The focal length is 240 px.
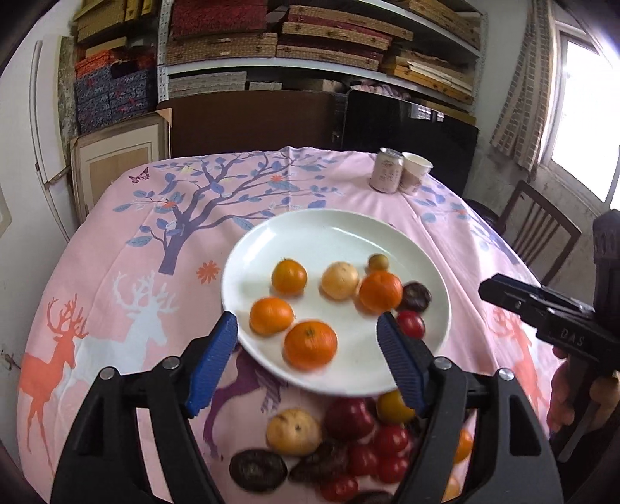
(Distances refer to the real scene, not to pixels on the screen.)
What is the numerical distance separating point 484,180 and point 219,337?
5.949 ft

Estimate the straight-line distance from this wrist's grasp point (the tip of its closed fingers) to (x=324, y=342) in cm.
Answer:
6.7

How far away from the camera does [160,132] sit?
0.867 meters

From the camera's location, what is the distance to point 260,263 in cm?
27.9

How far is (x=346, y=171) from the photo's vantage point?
0.549 metres

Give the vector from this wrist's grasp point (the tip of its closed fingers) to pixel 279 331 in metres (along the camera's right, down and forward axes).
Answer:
(-0.024, 0.033, 0.073)

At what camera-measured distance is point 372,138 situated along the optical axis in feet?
3.597

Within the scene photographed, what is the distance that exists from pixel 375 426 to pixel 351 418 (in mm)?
39

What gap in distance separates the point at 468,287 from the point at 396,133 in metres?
1.086

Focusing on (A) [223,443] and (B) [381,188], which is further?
(B) [381,188]

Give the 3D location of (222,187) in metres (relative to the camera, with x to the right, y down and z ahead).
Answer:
(-0.169, -0.136, 0.446)

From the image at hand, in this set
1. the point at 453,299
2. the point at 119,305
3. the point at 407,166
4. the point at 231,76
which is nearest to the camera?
the point at 119,305

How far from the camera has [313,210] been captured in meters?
0.338

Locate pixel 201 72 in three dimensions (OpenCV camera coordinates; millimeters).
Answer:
(-526, -911, 841)

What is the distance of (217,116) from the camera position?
3.129 feet

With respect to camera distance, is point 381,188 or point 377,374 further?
point 381,188

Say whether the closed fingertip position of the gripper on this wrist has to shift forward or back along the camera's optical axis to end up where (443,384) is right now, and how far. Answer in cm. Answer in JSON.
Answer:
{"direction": "back", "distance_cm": 7.1}

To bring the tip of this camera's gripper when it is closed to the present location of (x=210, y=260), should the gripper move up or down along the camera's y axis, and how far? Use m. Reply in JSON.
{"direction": "up", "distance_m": 0.028}

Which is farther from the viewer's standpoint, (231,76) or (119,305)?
(231,76)

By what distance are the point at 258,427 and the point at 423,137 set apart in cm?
144.8

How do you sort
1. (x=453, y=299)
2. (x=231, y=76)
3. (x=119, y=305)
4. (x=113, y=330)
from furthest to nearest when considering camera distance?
(x=231, y=76), (x=453, y=299), (x=119, y=305), (x=113, y=330)

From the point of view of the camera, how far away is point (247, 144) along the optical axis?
3.519 ft

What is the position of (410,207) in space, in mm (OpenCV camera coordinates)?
(218, -101, 462)

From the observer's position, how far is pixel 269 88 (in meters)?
0.973

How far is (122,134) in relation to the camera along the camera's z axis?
79.4 cm

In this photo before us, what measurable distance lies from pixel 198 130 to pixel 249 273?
1.048 metres

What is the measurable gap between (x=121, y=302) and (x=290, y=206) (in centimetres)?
30.8
